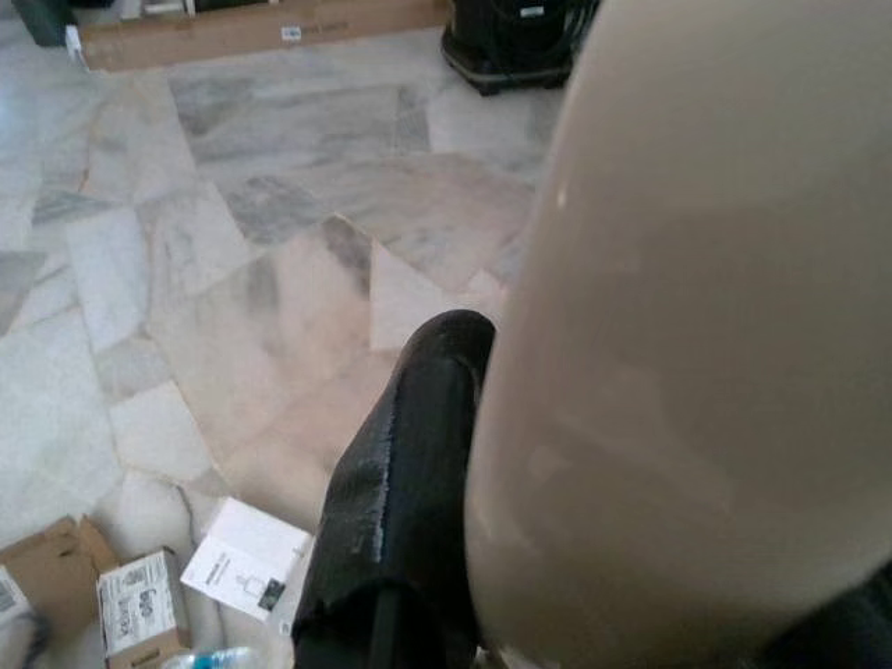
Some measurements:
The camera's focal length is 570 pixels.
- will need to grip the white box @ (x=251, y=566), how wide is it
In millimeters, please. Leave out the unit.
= 119
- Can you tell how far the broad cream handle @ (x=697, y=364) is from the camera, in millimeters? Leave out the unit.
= 53
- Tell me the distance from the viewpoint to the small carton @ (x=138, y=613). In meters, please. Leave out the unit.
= 0.642
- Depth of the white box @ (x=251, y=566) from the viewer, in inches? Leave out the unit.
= 26.6
